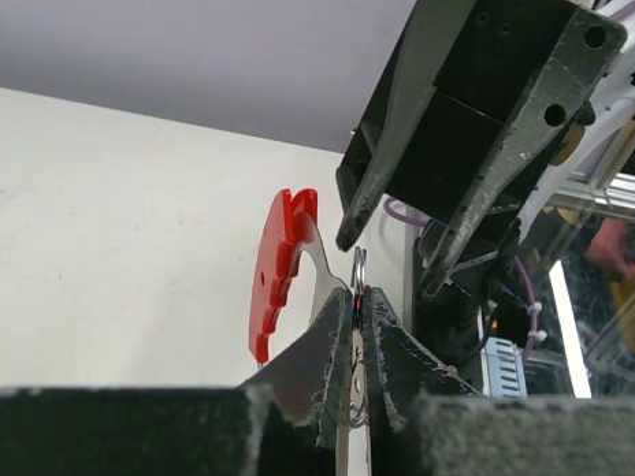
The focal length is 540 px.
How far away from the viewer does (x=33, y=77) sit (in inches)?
31.10

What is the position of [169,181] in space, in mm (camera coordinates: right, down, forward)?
(-178, -68, 661)

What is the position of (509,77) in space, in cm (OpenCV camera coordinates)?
(7.7, -6.4, 20.8)

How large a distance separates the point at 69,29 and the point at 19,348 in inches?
17.73

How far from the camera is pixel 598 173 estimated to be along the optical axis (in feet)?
2.506

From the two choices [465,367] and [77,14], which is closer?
[465,367]

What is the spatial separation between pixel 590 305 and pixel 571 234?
12.4 cm

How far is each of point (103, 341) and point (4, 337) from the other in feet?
0.269

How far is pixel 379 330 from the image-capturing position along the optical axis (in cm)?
10.8

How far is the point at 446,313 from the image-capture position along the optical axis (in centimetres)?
53.6

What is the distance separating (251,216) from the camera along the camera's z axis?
25.06 inches

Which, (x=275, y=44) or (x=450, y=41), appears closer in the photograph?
(x=450, y=41)

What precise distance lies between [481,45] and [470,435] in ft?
0.669

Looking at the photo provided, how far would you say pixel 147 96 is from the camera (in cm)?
78.4

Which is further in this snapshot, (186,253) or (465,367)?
(186,253)

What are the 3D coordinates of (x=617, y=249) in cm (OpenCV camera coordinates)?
(40.4, 1.6, 68.8)

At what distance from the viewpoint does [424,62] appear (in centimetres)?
19.0

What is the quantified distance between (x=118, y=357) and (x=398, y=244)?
1.067 ft

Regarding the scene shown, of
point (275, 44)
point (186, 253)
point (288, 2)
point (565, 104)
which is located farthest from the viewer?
point (275, 44)

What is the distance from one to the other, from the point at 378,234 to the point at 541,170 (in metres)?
0.440

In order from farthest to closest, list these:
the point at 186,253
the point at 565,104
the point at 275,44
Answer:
the point at 275,44, the point at 186,253, the point at 565,104

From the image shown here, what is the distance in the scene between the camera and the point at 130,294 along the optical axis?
541 millimetres

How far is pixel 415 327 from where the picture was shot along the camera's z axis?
1.812ft
